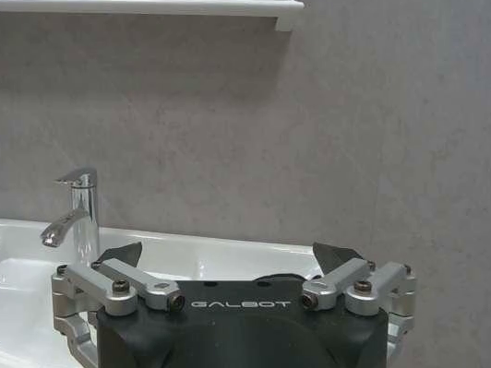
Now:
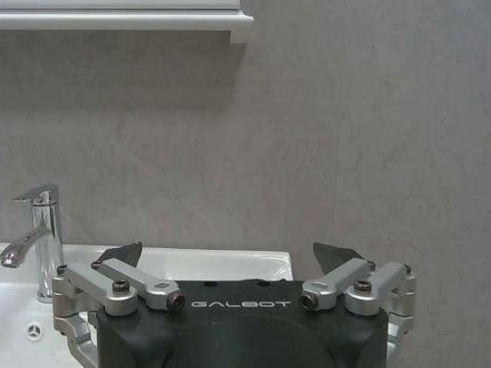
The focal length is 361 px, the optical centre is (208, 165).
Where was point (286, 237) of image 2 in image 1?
[322, 231]
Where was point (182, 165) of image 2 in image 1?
[219, 154]
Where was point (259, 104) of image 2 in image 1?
[302, 94]
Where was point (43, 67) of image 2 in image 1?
[86, 51]
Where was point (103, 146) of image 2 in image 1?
[142, 131]
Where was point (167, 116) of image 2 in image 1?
[207, 104]
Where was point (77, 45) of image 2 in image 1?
[120, 29]
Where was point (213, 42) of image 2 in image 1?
[257, 29]
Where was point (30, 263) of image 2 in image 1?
[69, 243]
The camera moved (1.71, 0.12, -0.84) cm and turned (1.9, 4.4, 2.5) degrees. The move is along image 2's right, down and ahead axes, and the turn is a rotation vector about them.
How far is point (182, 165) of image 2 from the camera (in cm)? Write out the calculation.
In image 1: (219, 154)
Lens distortion: small
Without the rotation = (219, 154) rotated by (-1.9, -4.4, -2.5) degrees = (191, 166)
Parallax in x = 191 - 182 = 9 px, too small to triangulate
Depth by eye ≈ 64.3 cm
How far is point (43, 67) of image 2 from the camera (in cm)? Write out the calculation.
In image 1: (86, 51)
Lens distortion: small
Without the rotation = (86, 51) rotated by (-1.9, -4.4, -2.5) degrees = (51, 67)
Parallax in x = 51 - 43 = 8 px, too small to triangulate
Depth by eye ≈ 62.9 cm
